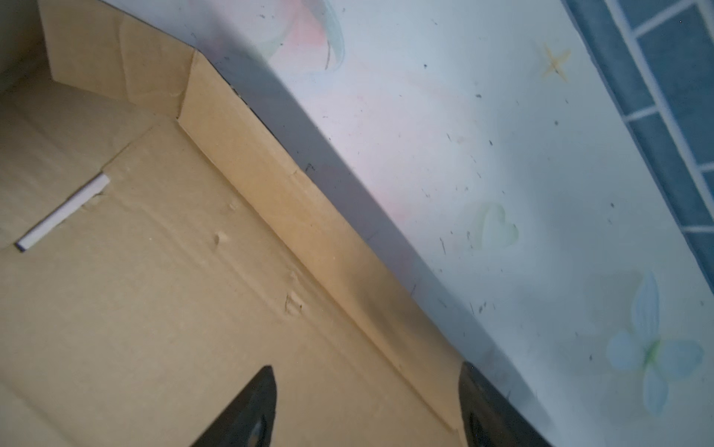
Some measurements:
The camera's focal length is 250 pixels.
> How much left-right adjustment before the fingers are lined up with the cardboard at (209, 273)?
9.5 cm left
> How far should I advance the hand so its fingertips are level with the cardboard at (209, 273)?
7.0 cm
